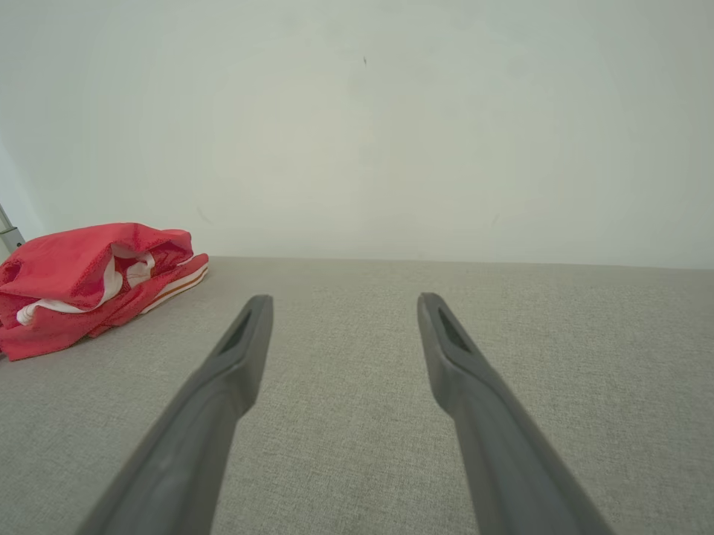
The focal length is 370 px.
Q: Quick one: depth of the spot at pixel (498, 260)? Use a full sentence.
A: Looking through the camera, the spot at pixel (498, 260) is about 56.1 centimetres away.
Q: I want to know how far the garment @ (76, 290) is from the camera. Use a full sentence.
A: The depth at the garment @ (76, 290) is 32.7 centimetres.
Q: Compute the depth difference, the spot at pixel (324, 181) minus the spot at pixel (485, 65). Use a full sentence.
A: The range offset of the spot at pixel (324, 181) beyond the spot at pixel (485, 65) is 14.6 centimetres.
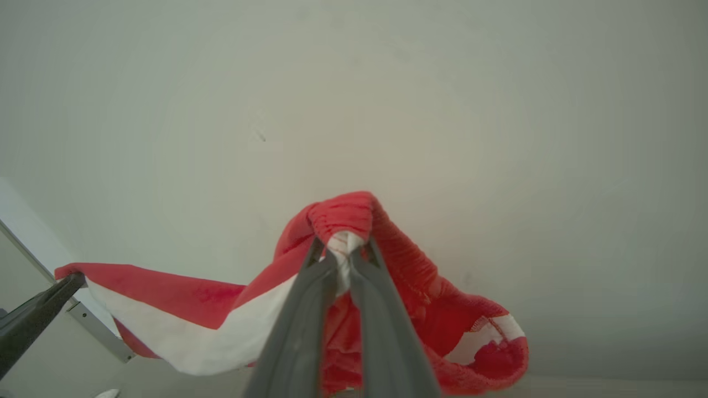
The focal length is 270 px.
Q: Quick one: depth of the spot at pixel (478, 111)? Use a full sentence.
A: Looking through the camera, the spot at pixel (478, 111) is about 22.1 centimetres away.
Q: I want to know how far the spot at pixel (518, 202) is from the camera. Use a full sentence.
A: The depth at the spot at pixel (518, 202) is 25.0 centimetres.
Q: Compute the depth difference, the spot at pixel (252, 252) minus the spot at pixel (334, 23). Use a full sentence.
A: The range offset of the spot at pixel (252, 252) beyond the spot at pixel (334, 23) is 20.0 centimetres.
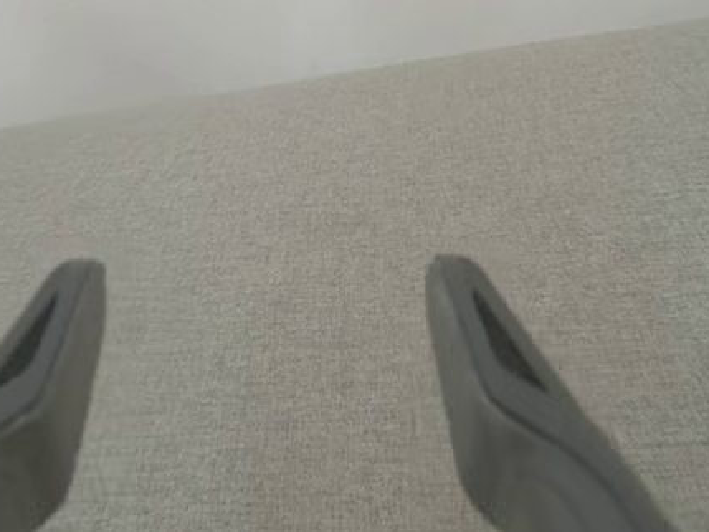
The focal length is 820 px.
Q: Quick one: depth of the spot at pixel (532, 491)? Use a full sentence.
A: Looking through the camera, the spot at pixel (532, 491) is about 8.0 centimetres away.
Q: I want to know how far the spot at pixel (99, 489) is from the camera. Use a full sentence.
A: The depth at the spot at pixel (99, 489) is 19.3 centimetres.
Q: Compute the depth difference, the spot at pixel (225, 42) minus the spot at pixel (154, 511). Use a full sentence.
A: The range offset of the spot at pixel (225, 42) beyond the spot at pixel (154, 511) is 34.5 centimetres.
